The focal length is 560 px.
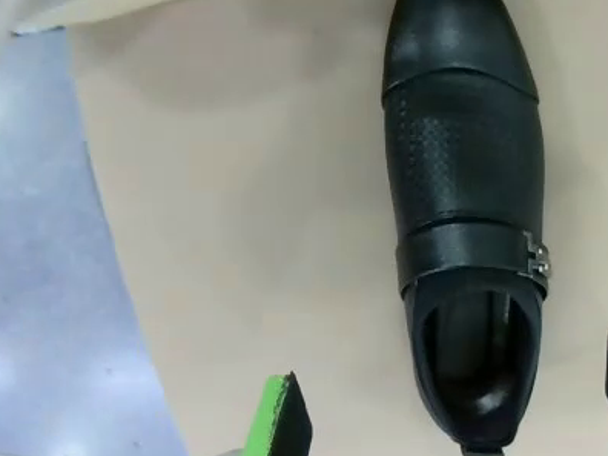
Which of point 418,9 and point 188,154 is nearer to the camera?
point 418,9

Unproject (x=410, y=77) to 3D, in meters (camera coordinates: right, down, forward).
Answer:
(0.053, -0.077, 0.273)

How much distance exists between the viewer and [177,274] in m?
0.382

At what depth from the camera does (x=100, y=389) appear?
1.678 m

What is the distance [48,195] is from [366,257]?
4.321ft

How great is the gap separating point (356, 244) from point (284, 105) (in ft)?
0.327

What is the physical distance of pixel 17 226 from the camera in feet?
4.894

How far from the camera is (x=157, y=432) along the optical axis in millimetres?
1709

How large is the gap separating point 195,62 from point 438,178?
165 mm

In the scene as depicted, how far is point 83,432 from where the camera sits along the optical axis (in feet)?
5.836

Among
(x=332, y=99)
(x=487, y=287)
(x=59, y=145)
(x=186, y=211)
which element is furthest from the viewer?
(x=59, y=145)

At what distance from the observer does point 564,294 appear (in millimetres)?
349

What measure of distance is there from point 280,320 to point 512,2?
0.256 metres

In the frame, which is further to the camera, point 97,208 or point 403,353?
point 97,208

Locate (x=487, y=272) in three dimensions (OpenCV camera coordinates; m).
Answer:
(0.085, 0.021, 0.248)

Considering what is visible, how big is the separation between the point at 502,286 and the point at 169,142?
0.220 metres

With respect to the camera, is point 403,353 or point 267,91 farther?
point 403,353

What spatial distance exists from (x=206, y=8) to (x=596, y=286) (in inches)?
12.28

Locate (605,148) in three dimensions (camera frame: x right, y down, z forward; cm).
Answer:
(18.7, -5.0, 30.9)

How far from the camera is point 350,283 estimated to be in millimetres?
366

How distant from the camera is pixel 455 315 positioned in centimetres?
31.1

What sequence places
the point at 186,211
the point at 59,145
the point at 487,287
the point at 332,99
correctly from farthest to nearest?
the point at 59,145
the point at 186,211
the point at 332,99
the point at 487,287

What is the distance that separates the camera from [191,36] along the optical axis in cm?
32.1
